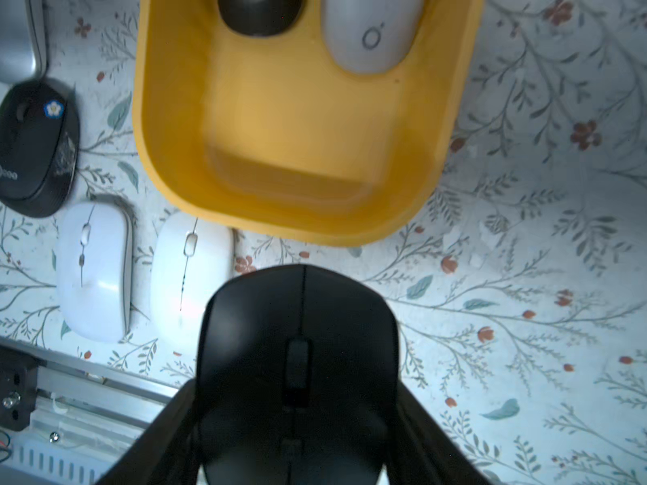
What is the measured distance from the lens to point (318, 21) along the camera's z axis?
190mm

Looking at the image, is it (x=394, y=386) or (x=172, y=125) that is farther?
(x=172, y=125)

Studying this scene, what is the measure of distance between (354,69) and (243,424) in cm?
19.3

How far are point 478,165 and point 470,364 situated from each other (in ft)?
0.46

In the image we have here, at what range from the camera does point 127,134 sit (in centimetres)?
20.4

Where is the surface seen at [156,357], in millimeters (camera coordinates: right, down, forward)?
(-150, 96, 230)

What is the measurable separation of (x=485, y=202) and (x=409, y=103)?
0.282 ft

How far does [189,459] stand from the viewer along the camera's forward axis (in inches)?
3.05

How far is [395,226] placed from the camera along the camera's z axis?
0.14 meters

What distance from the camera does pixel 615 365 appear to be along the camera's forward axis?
0.23 meters

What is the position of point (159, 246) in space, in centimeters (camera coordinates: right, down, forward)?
(-12.3, 0.2, 19.1)

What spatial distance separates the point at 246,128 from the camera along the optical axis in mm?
200

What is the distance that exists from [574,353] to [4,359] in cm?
48.3

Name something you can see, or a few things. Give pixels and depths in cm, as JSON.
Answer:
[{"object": "black mouse", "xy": [298, 327], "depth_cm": 7.2}]

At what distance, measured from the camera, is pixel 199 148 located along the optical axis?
0.19 m

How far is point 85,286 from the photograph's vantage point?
19.5 cm

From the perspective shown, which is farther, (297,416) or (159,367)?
(159,367)

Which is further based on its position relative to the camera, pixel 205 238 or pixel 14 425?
pixel 14 425
